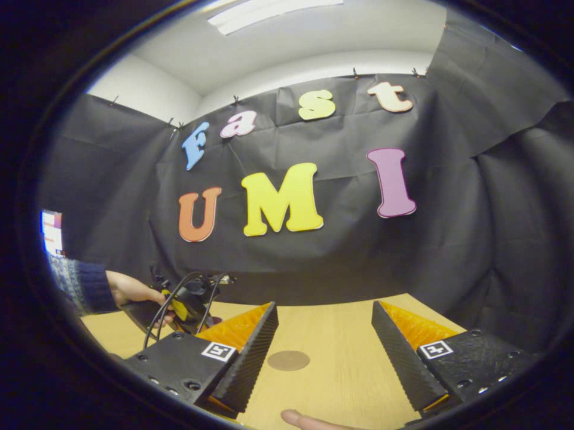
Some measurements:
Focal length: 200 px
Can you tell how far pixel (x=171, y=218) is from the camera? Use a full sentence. Along the camera's viewing axis, pixel (x=171, y=218) is 102.9 centimeters out.
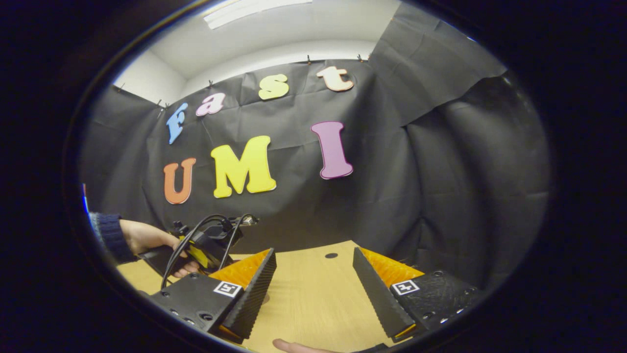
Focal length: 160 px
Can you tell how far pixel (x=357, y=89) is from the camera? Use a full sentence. Along the camera's viewing axis, pixel (x=357, y=89) is 76.0 centimeters out.
